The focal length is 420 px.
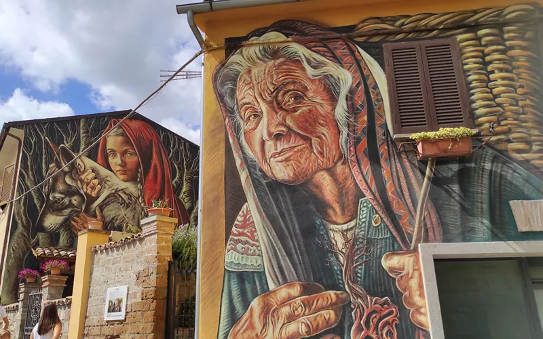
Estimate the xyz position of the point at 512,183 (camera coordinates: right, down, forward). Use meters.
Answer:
(2.74, 0.16, 4.78)

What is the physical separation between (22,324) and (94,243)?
4.08 m

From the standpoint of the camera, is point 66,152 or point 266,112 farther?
point 66,152

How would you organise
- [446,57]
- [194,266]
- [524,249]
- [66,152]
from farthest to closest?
[66,152] → [194,266] → [446,57] → [524,249]

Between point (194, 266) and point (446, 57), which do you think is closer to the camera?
point (446, 57)

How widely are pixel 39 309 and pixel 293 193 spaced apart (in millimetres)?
8524

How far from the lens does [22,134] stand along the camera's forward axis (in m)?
15.0

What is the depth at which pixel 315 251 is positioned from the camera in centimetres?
478

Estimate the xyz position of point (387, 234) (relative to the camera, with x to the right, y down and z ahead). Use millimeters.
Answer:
(1316, 733, 4738)

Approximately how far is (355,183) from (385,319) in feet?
5.04

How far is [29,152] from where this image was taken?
14844 mm

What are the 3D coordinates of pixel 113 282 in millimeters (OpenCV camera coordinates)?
(-2938, 2104, 7805)

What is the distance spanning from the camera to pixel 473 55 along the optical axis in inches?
208

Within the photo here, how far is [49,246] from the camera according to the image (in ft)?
45.8

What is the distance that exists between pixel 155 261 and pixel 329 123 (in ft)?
12.8

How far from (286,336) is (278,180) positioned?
5.82ft

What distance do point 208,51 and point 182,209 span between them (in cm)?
1196

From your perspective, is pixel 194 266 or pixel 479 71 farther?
pixel 194 266

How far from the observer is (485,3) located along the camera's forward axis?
545cm

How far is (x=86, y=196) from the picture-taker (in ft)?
49.0

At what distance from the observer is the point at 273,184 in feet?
16.7

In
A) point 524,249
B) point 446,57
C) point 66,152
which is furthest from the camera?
point 66,152

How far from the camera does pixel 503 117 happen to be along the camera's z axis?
4.98m
